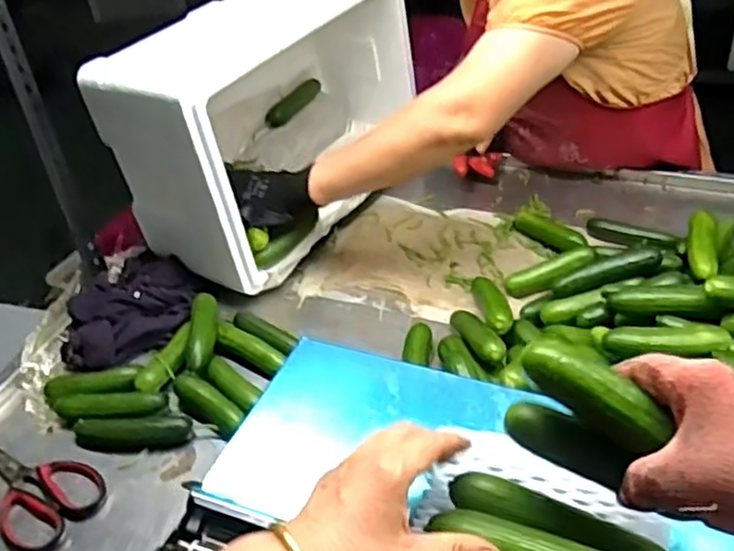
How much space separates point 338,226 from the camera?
104.2 centimetres

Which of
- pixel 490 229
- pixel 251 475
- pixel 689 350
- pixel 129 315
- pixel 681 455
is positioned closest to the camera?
pixel 681 455

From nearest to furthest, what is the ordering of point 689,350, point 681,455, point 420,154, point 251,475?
1. point 681,455
2. point 251,475
3. point 689,350
4. point 420,154

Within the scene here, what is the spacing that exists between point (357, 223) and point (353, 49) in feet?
0.856

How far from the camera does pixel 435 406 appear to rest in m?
0.553

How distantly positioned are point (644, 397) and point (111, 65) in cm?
75.3

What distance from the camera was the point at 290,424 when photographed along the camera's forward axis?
0.550 m

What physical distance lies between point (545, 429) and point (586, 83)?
2.171 ft

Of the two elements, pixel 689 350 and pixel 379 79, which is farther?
pixel 379 79

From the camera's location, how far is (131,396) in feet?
2.605

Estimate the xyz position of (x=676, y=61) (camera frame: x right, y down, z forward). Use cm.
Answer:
(44.6, -30.9, 97.7)

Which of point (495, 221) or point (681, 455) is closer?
point (681, 455)

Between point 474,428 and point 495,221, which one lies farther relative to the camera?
point 495,221

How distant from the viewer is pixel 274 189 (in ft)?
2.927

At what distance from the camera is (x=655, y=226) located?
101.2 cm

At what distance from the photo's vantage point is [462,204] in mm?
1106

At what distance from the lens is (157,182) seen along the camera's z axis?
2.872ft

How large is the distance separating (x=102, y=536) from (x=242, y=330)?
10.73 inches

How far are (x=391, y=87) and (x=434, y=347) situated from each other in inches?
18.54

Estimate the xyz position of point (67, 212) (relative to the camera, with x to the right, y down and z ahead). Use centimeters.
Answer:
(-40.4, -8.5, 93.3)

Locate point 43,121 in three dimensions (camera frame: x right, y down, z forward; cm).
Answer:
(-40.5, -19.3, 86.9)

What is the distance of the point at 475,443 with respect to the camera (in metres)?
0.512

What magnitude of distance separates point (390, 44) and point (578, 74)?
293 millimetres
